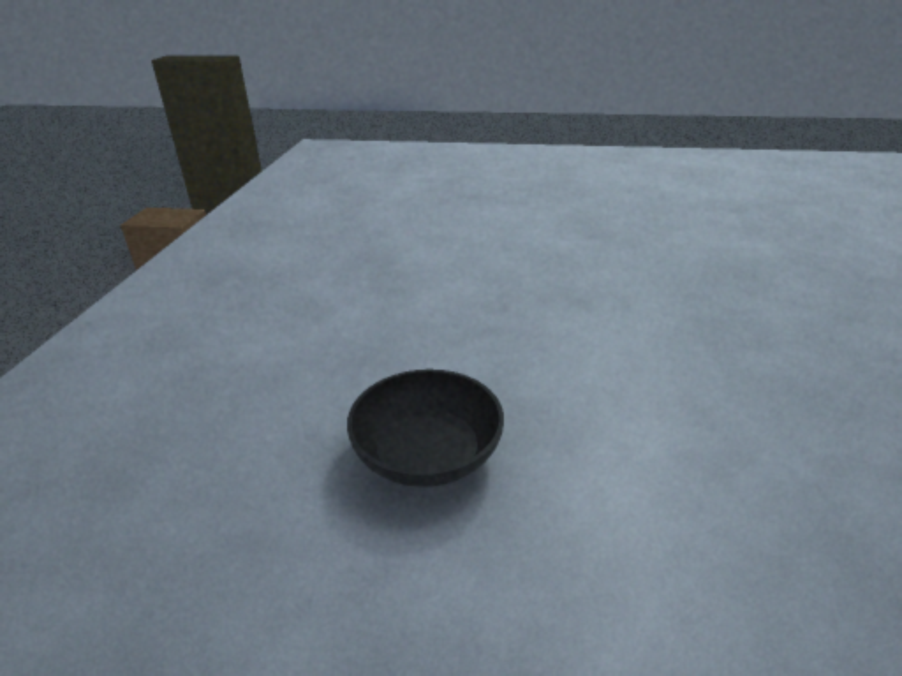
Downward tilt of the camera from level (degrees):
34
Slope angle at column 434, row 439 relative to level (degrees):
0
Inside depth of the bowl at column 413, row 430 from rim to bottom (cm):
1.9
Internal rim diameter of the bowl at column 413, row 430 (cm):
7.5
